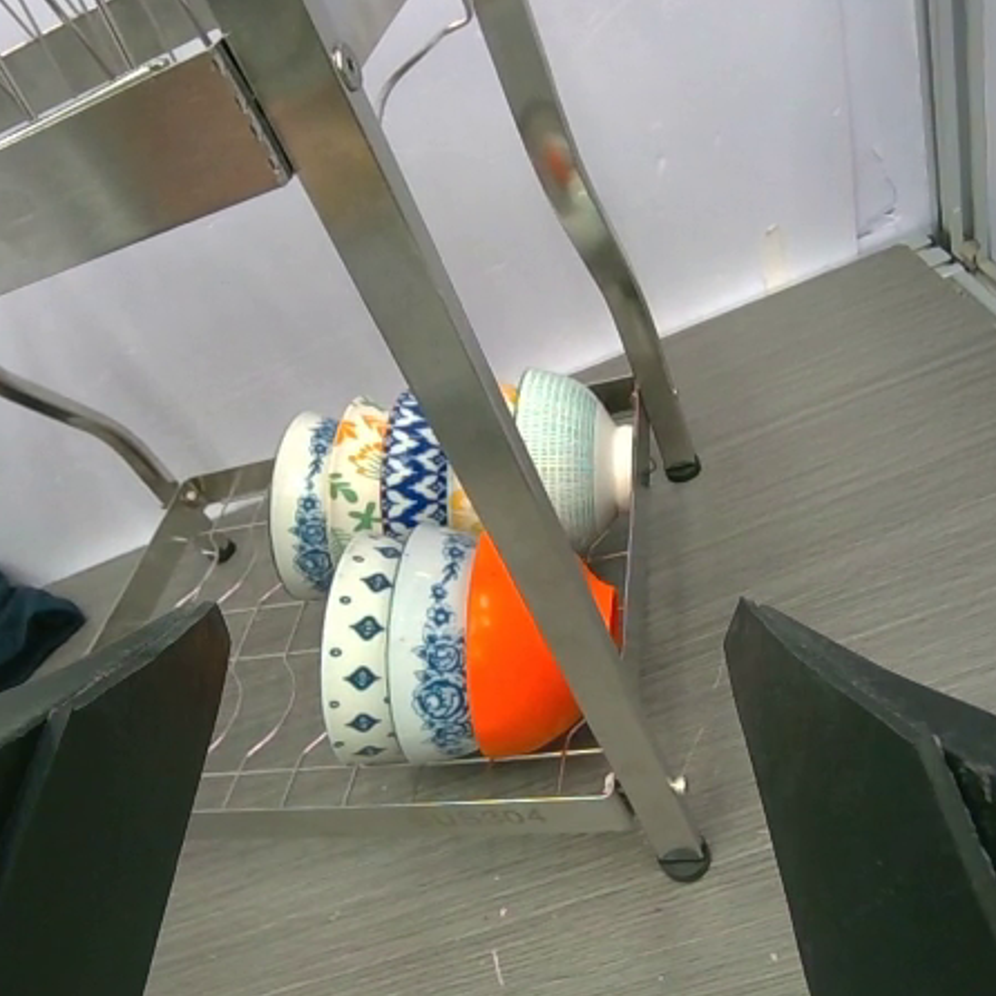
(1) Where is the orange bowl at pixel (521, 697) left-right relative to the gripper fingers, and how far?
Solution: Looks like 17 millimeters to the right.
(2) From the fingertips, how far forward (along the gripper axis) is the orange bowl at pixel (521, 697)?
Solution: Around 97 millimeters forward.
